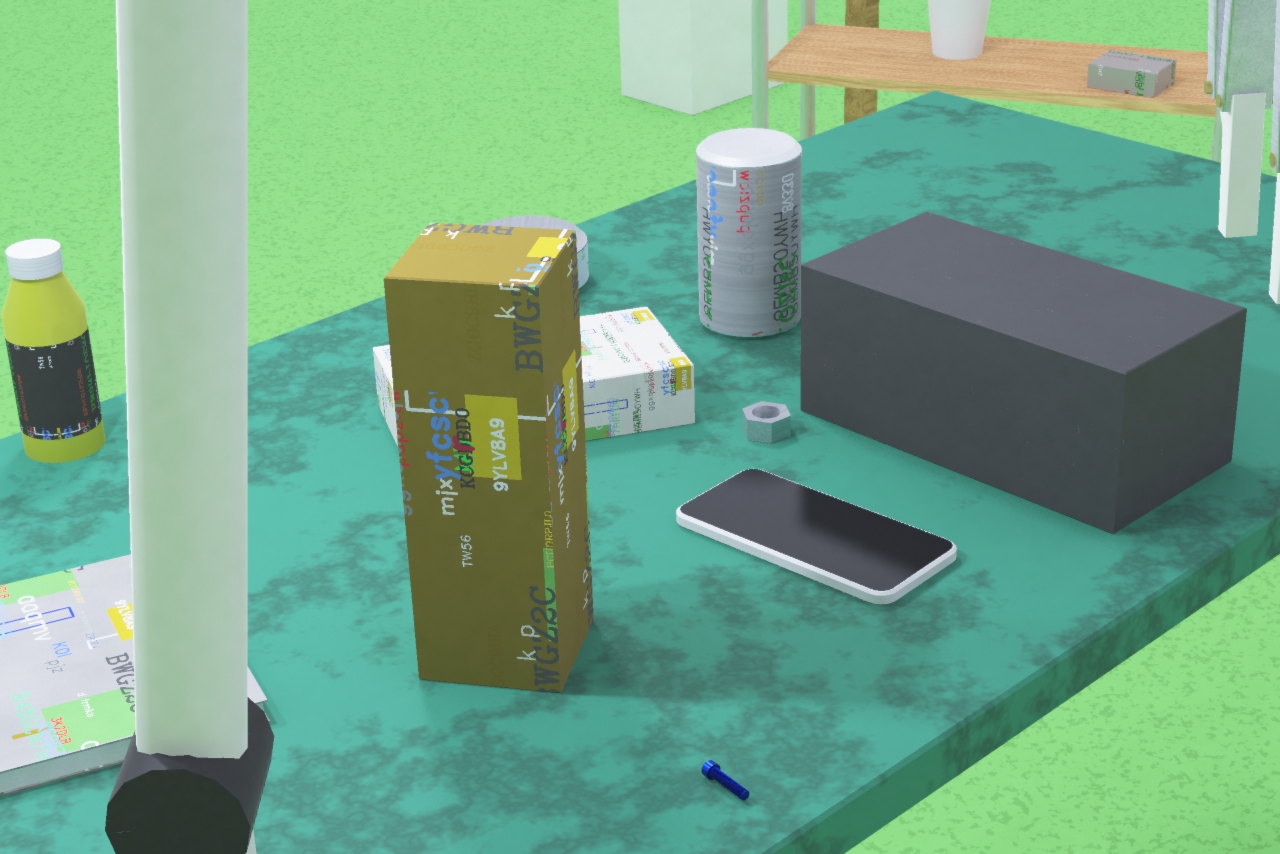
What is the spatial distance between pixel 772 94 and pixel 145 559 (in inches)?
146.45

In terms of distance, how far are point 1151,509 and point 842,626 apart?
0.206m

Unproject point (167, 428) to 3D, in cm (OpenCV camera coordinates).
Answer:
(-15.6, 0.1, 72.2)

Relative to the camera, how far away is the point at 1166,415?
3.795 feet

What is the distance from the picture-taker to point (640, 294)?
1.467 meters

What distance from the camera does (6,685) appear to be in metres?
1.033

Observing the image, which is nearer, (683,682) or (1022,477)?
(683,682)

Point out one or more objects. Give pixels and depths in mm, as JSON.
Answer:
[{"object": "can", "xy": [749, 233], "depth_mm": 1358}, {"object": "bolt", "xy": [716, 774], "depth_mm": 964}]

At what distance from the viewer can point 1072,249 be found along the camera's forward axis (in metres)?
1.516

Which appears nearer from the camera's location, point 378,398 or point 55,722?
point 55,722

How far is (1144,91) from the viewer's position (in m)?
2.609

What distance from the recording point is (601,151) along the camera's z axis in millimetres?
4096

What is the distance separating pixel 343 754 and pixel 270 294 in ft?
8.502

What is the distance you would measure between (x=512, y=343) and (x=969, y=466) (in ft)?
1.169

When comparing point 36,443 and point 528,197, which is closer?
point 36,443

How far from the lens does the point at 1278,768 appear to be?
2.286 m

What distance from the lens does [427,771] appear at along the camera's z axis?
983 millimetres

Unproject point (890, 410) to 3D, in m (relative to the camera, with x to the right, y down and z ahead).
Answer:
(0.143, -0.009, 1.245)
